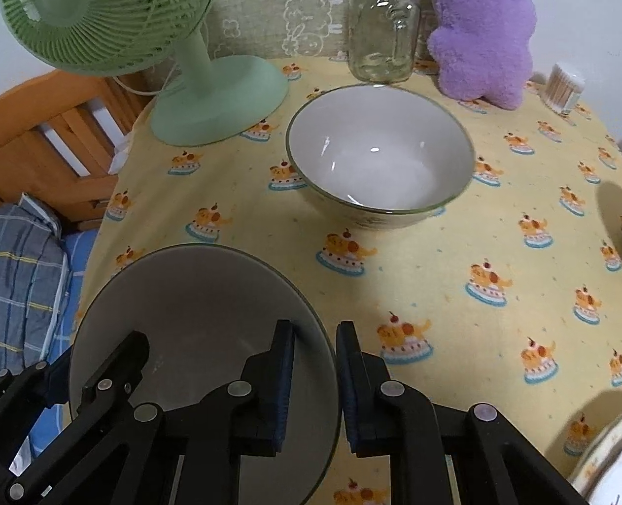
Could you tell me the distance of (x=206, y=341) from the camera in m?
0.15

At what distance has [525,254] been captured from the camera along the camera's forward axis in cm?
21.2

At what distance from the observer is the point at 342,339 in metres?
0.10

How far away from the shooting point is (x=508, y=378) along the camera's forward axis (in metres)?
0.17

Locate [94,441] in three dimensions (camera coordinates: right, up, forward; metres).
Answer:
(-0.072, -0.062, 0.067)

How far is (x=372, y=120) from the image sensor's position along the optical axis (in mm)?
220

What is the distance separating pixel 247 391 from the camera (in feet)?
0.25

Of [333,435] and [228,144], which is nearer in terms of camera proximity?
[333,435]

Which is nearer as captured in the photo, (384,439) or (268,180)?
(384,439)

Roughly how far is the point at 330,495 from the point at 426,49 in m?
0.49

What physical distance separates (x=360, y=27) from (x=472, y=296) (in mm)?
290

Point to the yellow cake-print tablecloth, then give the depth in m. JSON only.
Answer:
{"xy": [464, 261], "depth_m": 0.214}

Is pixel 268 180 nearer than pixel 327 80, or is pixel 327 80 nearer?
pixel 268 180

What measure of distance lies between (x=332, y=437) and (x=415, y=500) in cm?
5.0

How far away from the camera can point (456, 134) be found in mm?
187

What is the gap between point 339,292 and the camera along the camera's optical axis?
0.21m

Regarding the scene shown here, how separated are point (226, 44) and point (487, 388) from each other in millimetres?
493

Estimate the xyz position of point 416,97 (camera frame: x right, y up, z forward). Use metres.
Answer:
(0.081, 0.120, 0.204)
